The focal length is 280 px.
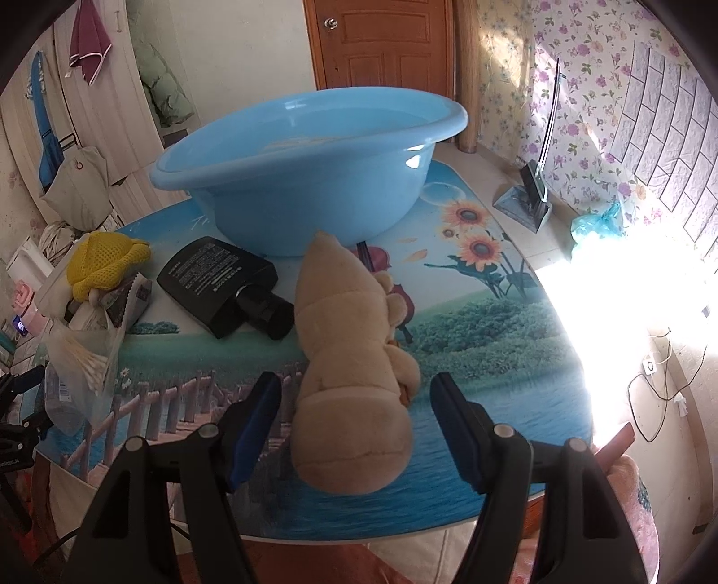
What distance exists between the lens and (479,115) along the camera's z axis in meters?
1.31

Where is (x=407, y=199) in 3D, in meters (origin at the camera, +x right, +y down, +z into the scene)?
(0.036, -0.073, 0.183)

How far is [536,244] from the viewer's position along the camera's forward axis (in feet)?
3.19

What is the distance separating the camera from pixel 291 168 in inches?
4.04

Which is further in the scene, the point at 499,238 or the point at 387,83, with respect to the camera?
the point at 387,83

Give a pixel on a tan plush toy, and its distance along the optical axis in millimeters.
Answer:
[346, 360], 100 millimeters

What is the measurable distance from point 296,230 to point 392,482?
14.8cm

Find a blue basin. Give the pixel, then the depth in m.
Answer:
(314, 202), 0.145 m

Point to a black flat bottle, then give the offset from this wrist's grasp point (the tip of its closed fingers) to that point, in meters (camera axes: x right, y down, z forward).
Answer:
(220, 283), offset (-0.085, -0.048, 0.027)

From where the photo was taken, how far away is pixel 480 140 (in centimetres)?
143.1

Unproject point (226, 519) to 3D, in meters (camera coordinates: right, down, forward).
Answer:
(-0.028, 0.048, 0.042)

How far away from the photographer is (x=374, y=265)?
0.622 ft

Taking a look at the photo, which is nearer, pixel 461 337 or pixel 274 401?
pixel 274 401

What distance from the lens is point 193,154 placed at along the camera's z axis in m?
0.20

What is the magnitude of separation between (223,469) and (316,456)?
0.03 meters

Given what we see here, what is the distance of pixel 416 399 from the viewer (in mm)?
128

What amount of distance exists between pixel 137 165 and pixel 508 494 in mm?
1134

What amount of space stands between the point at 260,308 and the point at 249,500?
102mm

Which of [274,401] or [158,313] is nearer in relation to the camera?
[274,401]

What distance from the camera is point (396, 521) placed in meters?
0.09
